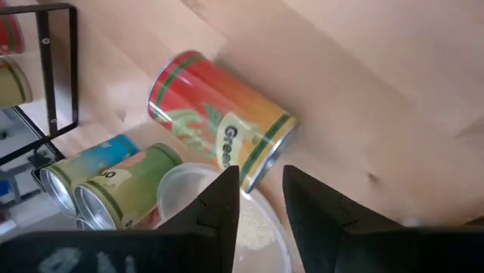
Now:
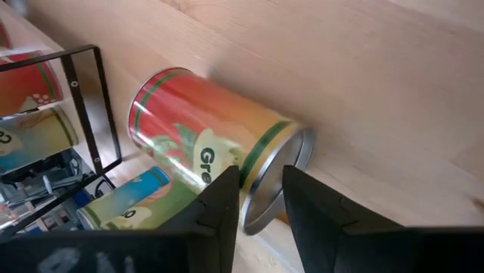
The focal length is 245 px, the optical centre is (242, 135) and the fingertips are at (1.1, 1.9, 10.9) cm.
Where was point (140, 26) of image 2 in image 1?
[137, 3]
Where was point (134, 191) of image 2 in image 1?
[104, 155]
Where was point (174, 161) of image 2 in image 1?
[190, 133]
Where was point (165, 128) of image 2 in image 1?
[190, 105]
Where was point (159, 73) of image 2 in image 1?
[181, 56]
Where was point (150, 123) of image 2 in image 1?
[174, 98]
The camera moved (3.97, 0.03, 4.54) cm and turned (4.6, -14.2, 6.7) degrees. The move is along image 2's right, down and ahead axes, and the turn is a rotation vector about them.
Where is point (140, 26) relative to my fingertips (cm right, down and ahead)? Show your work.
In image 1: (137, 3)
Lens distortion: small
Without the rotation = (137, 3) rotated by (-4.6, 14.2, -6.7) degrees = (194, 44)
Parallax in x = 194 - 140 = 54 px
Pixels from centre = 194 - 242 = -48 px
Depth = (focal length × move right - pixels from centre × move ahead) / parallax = (245 × 3.97 - (-48) × 4.54) / 54 = (972.65 - (-217.92)) / 54 = 1190.57 / 54 = 22.0 cm
Right of the camera = (x - centre x) × depth / focal length = (140 - 242) × 22.0 / 245 = -9.2 cm
Down from the camera = (y - centre y) × depth / focal length = (26 - 135) × 22.0 / 245 = -9.8 cm
From the fingertips = (right, down, depth) - fingertips = (-9.2, -9.8, 22.0) - (1.1, 1.9, 10.9) = (-10.3, -11.7, 11.1) cm
Would closing now pinch that exact spot? no
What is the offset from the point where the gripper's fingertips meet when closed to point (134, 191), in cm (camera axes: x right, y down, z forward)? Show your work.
In image 1: (104, 155)
Lens distortion: small
Without the rotation = (104, 155) rotated by (-4.6, 14.2, -6.7) degrees = (178, 183)
Parallax in x = 178 - 134 = 44 px
Pixels from centre = 178 - 242 = -64 px
Depth = (focal length × move right - pixels from centre × move ahead) / parallax = (245 × 3.97 - (-64) × 4.54) / 44 = (972.65 - (-290.56)) / 44 = 1263.21 / 44 = 28.7 cm
Right of the camera = (x - centre x) × depth / focal length = (134 - 242) × 28.7 / 245 = -12.7 cm
Down from the camera = (y - centre y) × depth / focal length = (191 - 135) × 28.7 / 245 = 6.6 cm
From the fingertips = (right, down, depth) - fingertips = (-12.7, 6.6, 28.7) - (1.1, 1.9, 10.9) = (-13.8, 4.7, 17.8) cm
Would closing now pinch that exact spot? no
